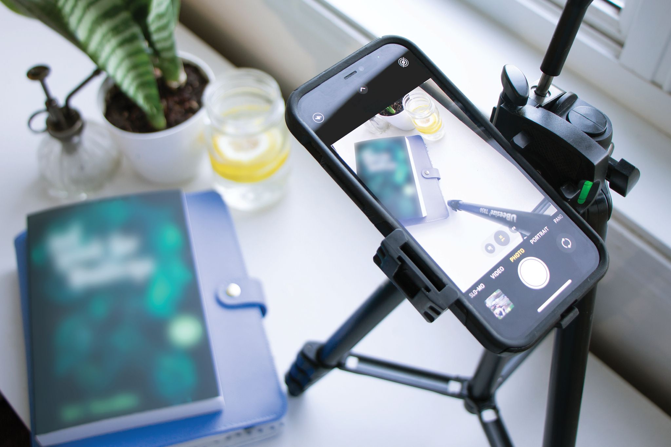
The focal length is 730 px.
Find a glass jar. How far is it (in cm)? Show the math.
Pixel: (247, 138)
Opposite edges: (240, 68), (255, 209)
Span in pixels = √((255 - 240)² + (209 - 68)²) = 142 px
Actual span ≈ 10.4 cm
Distance from the camera = focal length · actual span / span in pixels = 730 · 10.4 / 142 = 53.5 cm
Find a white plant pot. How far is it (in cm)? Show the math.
Pixel: (166, 143)
Opposite edges: (141, 173), (211, 69)
Span in pixels = √((211 - 141)² + (173 - 69)²) = 125 px
Actual span ≈ 9.2 cm
Distance from the camera = focal length · actual span / span in pixels = 730 · 9.2 / 125 = 53.7 cm
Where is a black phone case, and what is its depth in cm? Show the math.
Pixel: (406, 244)
Opposite edges: (312, 78), (540, 338)
Span in pixels = √((540 - 312)² + (338 - 78)²) = 346 px
Actual span ≈ 15.8 cm
Distance from the camera = focal length · actual span / span in pixels = 730 · 15.8 / 346 = 33.3 cm
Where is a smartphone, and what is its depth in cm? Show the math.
Pixel: (448, 191)
Opposite edges: (329, 68), (565, 312)
Span in pixels = √((565 - 329)² + (312 - 68)²) = 339 px
Actual span ≈ 16.4 cm
Distance from the camera = focal length · actual span / span in pixels = 730 · 16.4 / 339 = 35.3 cm
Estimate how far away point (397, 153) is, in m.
0.362
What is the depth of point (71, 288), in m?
0.468
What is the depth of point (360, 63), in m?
0.361
